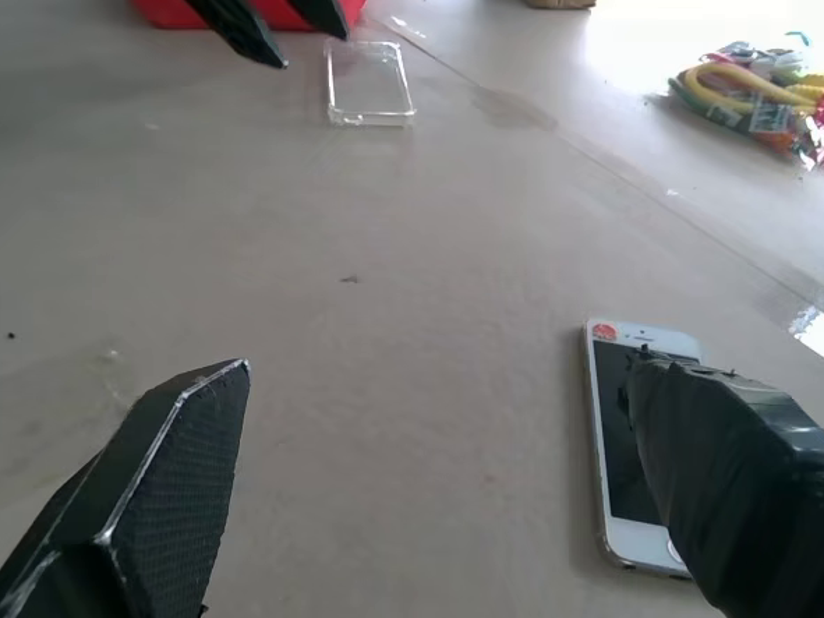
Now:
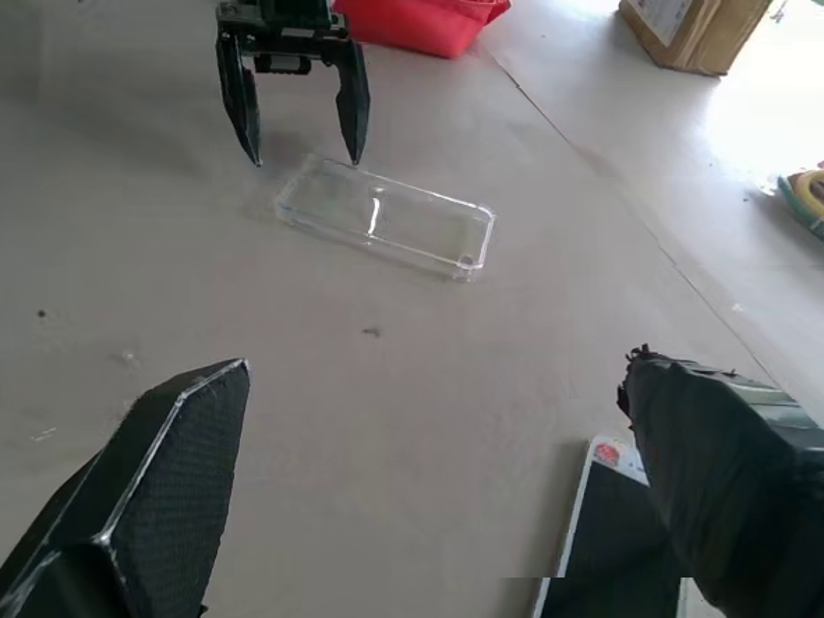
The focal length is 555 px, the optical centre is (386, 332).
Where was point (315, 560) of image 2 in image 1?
[369, 487]
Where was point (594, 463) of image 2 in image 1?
[596, 342]
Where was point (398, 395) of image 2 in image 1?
[396, 326]
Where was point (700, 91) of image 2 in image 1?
[576, 23]
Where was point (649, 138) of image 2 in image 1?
[546, 69]
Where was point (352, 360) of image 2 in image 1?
[342, 306]
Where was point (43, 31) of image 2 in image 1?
out of view
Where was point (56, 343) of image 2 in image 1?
[33, 359]
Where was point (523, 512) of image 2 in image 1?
[547, 399]
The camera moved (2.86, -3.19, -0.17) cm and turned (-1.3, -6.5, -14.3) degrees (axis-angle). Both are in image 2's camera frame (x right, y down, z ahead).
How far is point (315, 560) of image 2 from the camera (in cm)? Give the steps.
Match in image 1: (369, 487)
Lens distortion: small
Without the rotation = (369, 487) rotated by (1.3, 6.5, 14.3) degrees = (395, 472)
Disparity in y = 472 - 560 = -88 px
Pixels from centre = 472 - 332 = 140 px
Depth = (focal length × move down - pixels from centre × move ahead) / disparity = (555 × (-3.19) - 140 × (-0.17)) / (-88) = (-1770.45 - (-23.8)) / (-88) = -1746.65 / (-88) = 19.8 cm
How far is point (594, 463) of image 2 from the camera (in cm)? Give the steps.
Match in image 1: (596, 342)
Lens distortion: small
Without the rotation = (596, 342) rotated by (1.3, 6.5, 14.3) degrees = (663, 392)
Disparity in y = 392 - 463 = -71 px
Pixels from centre = 392 - 332 = 60 px
Depth = (focal length × move down - pixels from centre × move ahead) / disparity = (555 × (-3.19) - 60 × (-0.17)) / (-71) = (-1770.45 - (-10.2)) / (-71) = -1760.25 / (-71) = 24.8 cm
